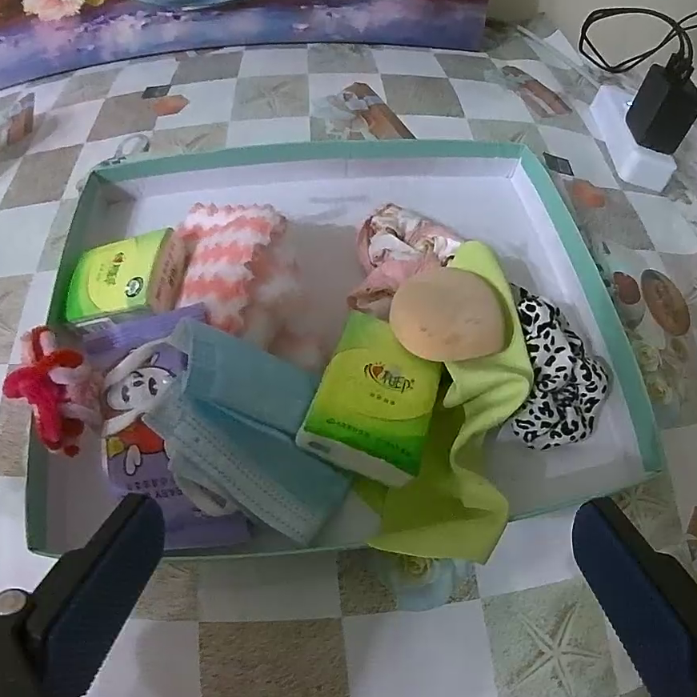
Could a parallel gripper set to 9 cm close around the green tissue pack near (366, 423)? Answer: Yes.
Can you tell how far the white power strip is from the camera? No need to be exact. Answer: The depth is 34 cm.
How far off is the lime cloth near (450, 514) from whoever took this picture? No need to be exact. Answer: 20 cm.
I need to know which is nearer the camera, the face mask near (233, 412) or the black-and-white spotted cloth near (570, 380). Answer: The face mask, by the look of it.
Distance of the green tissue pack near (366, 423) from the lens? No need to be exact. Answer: Somewhere near 19 cm.
